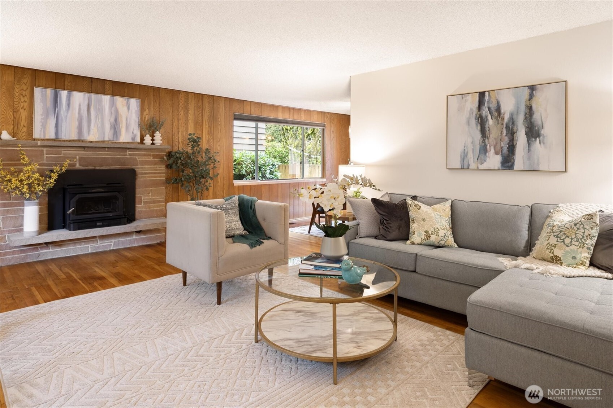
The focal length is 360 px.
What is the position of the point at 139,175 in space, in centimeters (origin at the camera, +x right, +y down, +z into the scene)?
(-252, -44, 544)

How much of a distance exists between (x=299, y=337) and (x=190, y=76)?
3964 mm

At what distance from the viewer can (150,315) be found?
2.91m

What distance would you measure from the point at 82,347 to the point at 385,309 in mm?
2245

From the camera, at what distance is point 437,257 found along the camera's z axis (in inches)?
114

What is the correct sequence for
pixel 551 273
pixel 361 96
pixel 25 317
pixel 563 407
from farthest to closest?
pixel 361 96, pixel 25 317, pixel 551 273, pixel 563 407

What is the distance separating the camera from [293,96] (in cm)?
637

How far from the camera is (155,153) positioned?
5617mm

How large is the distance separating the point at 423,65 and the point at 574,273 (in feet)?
9.03

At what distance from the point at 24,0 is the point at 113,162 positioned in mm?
2747

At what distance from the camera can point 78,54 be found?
12.9 feet

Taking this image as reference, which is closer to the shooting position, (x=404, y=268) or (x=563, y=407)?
(x=563, y=407)

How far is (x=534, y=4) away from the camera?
2.71 metres

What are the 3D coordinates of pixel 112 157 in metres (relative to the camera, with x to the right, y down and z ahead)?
(-2.79, -0.67, 5.16)

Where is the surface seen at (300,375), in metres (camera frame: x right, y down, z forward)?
(-0.04, 1.00, 2.09)

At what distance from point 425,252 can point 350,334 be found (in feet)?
3.44

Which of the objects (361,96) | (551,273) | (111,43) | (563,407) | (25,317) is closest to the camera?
(563,407)

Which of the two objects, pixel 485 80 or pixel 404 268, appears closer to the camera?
pixel 404 268

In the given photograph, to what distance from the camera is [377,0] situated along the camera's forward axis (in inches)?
106

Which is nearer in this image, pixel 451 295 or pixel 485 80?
pixel 451 295

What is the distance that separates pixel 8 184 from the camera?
4254 mm

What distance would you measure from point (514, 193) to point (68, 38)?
4588 mm

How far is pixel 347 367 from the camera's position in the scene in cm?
218
